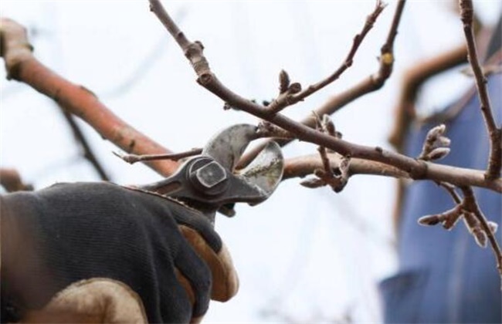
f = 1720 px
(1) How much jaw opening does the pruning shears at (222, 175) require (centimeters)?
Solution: 5 centimeters
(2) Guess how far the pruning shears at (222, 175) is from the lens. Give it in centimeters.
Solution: 111 centimeters
